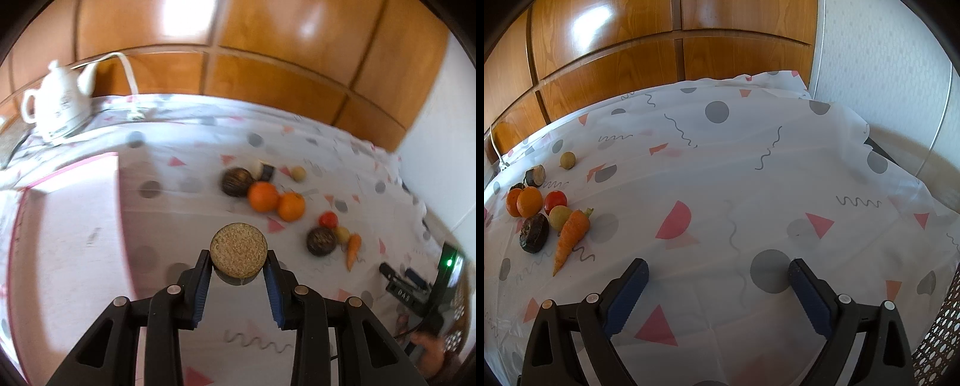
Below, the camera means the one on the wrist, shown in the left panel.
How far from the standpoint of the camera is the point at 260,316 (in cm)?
15.2

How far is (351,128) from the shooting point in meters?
0.459

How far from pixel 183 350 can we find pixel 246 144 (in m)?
0.322

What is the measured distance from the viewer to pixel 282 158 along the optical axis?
0.329 m

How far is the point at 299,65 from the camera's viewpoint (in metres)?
0.323

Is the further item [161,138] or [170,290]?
[161,138]

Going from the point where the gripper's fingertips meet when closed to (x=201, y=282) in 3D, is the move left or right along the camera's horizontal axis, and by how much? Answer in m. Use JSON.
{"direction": "left", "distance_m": 0.017}

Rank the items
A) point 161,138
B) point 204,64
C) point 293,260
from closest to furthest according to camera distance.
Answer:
point 293,260, point 161,138, point 204,64

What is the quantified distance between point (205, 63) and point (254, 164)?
28.4cm

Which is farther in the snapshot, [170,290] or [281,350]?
[281,350]

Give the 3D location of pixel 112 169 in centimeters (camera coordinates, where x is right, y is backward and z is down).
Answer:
(-17.6, -21.4, -5.2)

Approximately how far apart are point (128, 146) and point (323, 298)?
31.8cm

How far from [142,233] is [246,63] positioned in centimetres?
40.5

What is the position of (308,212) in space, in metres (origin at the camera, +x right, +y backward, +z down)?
(0.108, -0.257, 0.009)

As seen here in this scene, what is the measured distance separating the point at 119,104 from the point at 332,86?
54.9cm

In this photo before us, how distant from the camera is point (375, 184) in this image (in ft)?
1.054

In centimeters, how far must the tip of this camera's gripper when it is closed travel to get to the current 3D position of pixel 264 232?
9.2

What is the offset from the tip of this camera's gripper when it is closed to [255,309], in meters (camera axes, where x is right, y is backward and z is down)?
(0.019, -0.026, 0.065)

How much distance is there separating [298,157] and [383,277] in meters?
0.276

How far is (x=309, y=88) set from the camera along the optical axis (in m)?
0.371

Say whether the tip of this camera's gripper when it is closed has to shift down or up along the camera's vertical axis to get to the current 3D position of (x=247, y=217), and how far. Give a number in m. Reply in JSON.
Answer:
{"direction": "up", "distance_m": 0.021}

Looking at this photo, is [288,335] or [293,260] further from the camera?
[293,260]

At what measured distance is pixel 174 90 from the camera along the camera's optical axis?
14.21 inches

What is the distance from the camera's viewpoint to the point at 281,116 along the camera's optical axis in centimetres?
41.4

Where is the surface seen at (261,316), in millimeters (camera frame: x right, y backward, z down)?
(24, -153, 107)

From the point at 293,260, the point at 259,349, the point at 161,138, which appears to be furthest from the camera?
the point at 161,138

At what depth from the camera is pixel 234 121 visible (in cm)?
31.5
